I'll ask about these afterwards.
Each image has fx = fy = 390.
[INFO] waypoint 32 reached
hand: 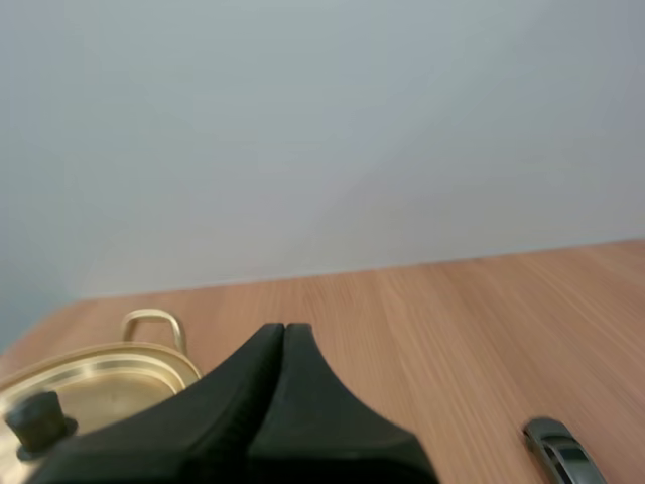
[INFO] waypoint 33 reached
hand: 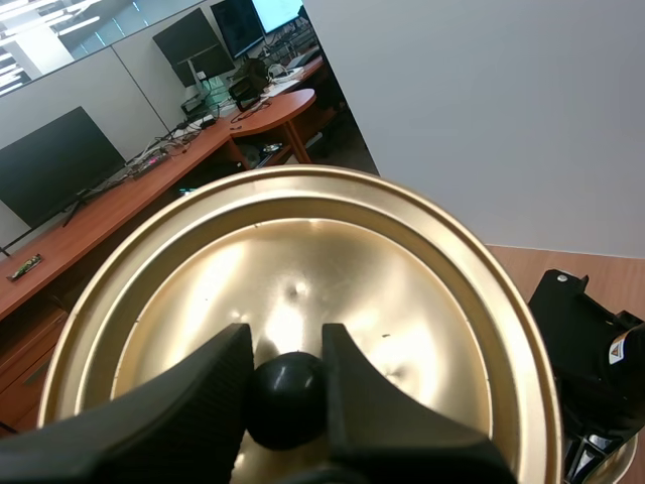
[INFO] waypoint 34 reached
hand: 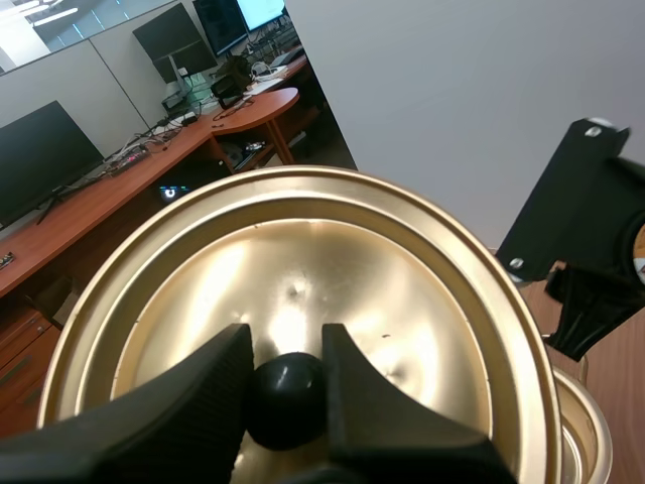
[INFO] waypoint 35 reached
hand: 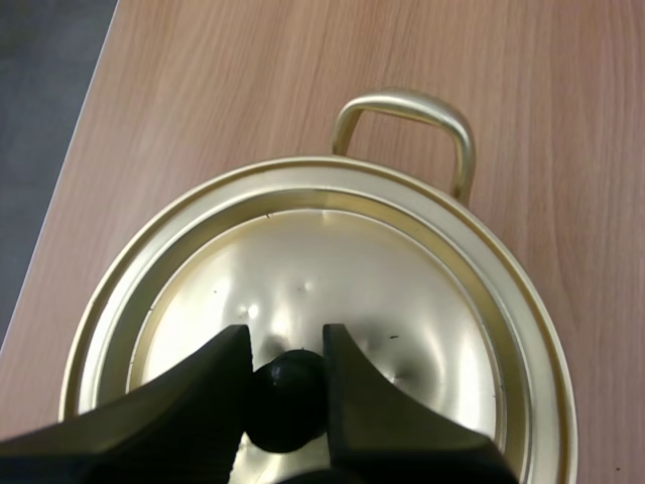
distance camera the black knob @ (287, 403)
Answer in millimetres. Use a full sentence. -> Looking through the camera, the black knob @ (287, 403) is about 113 mm away.
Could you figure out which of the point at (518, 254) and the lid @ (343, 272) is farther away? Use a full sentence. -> Of the point at (518, 254) and the lid @ (343, 272), the one farther from the camera is the point at (518, 254).
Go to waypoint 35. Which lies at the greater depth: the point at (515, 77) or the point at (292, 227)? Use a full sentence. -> Ranking the point at (515, 77) and the point at (292, 227) by depth, the farther comes out as the point at (515, 77).
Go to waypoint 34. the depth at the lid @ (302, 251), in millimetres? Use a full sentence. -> Along the camera's viewing axis, the lid @ (302, 251) is 152 mm out.
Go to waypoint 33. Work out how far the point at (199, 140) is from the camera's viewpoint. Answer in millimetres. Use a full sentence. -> The depth of the point at (199, 140) is 2232 mm.
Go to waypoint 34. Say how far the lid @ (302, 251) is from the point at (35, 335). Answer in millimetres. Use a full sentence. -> The segment joining the lid @ (302, 251) and the point at (35, 335) has a length of 1858 mm.
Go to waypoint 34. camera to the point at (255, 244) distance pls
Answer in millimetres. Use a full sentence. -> The point at (255, 244) lies at roughly 154 mm from the camera.
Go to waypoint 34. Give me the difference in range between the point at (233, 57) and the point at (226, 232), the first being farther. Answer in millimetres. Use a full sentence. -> The depth gap between the point at (226, 232) and the farther point at (233, 57) is 2185 mm.
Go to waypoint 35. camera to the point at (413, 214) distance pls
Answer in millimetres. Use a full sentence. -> Judging by eye, the point at (413, 214) is 138 mm from the camera.
